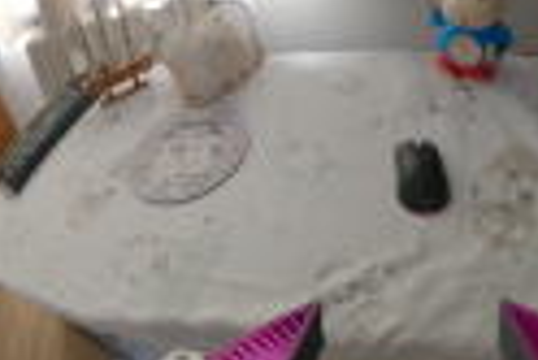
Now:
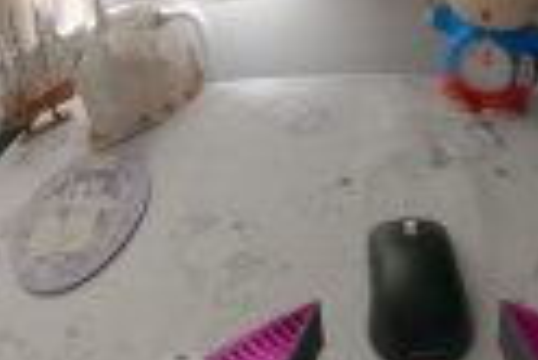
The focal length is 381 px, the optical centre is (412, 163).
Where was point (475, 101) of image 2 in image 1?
[457, 72]
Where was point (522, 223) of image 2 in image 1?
[480, 146]
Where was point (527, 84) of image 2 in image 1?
[491, 62]
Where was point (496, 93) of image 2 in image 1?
[471, 67]
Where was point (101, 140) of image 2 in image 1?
[196, 100]
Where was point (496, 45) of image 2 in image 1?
[471, 38]
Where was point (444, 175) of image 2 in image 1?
[437, 118]
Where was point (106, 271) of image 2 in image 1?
[229, 179]
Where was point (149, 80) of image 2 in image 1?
[232, 56]
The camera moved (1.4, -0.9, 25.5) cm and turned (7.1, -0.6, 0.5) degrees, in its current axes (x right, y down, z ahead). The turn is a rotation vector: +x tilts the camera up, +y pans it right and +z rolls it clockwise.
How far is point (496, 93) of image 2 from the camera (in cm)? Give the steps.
Match in image 1: (471, 67)
Lens distortion: small
With the camera's turn undone = (471, 67) rotated by (-7.1, 0.6, -0.5) degrees = (473, 115)
Parallax in x = 473 − 496 = -23 px
Pixels from centre = 473 − 412 = 61 px
Depth = (focal length × move right − pixels from centre × move ahead) ÷ parallax = (381 × 1.4 − 61 × 25.5) ÷ (-23) = (533.4 − 1555.5) ÷ (-23) = -1022.1 ÷ (-23) = 44.4 cm
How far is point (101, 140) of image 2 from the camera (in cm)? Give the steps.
Match in image 1: (196, 100)
Lens distortion: too large to triangulate
Estimated depth ≈ 36.7 cm
